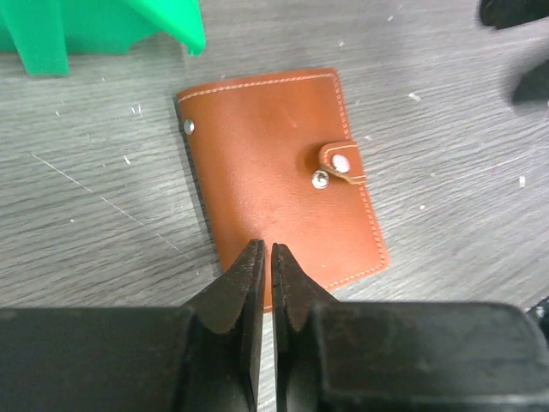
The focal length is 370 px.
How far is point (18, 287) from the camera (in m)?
0.140
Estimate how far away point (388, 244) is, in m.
0.223
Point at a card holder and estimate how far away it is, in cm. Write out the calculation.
Position in the image: (276, 158)
Edges: (204, 206), (361, 161)
Apparent size = √((361 - 204)² + (206 - 161)²) = 163 px
Real size ≈ 7.6 cm
Distance = focal length · real size / apparent size = 370 · 7.6 / 163 = 17.3 cm
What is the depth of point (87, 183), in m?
0.152
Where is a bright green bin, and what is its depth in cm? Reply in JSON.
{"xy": [49, 29], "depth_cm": 11.0}
